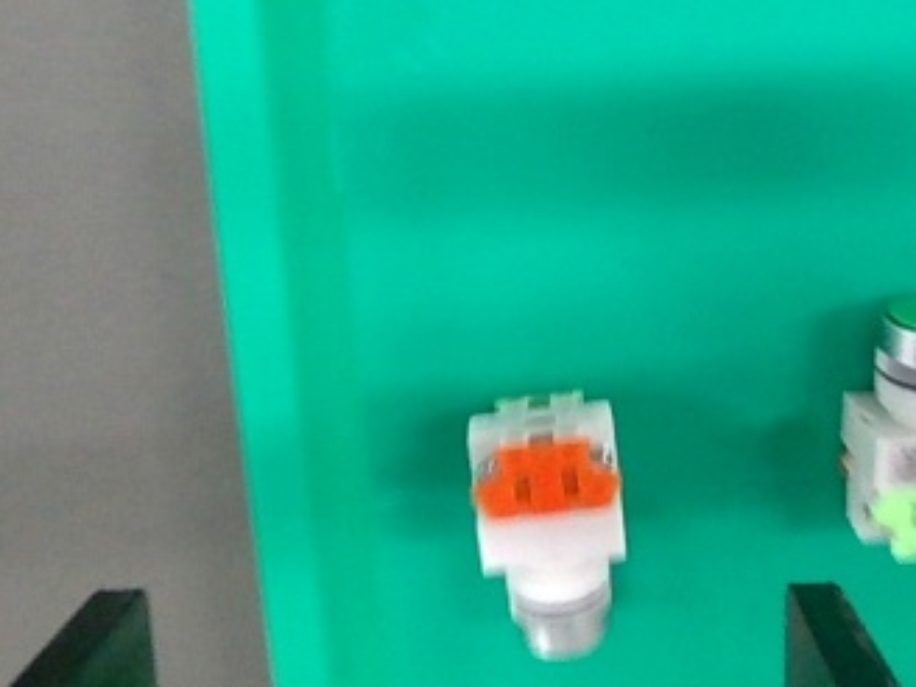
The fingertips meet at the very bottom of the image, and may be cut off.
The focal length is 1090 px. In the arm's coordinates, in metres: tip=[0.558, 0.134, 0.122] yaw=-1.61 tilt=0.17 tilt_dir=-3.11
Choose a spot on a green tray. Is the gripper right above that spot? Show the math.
Green tray: at (624, 68)
Going straight down, the gripper lands at: (496, 362)
Gap right in the picture ≈ 0.034 m
Gap up in the picture ≈ 0.076 m
Picture right, in the arm's axes = (cos(yaw), sin(yaw)) = (cos(-1.61), sin(-1.61)) = (-0.039, -0.999)
Picture up, in the arm's axes = (-sin(yaw), cos(yaw)) = (0.999, -0.039)
Move = gap right × picture right + gap up × picture up = 0.034 × (-0.039, -0.999) + 0.076 × (0.999, -0.039) = (0.075, -0.037) m
New position = tip + move = (0.558, 0.134) + (0.075, -0.037) = (0.633, 0.097) m
Distance to move = √(0.075² + (-0.037)²) = 0.084 m
Lined up (within 0.02 m)? 0.084 ≥ 0.02, so no
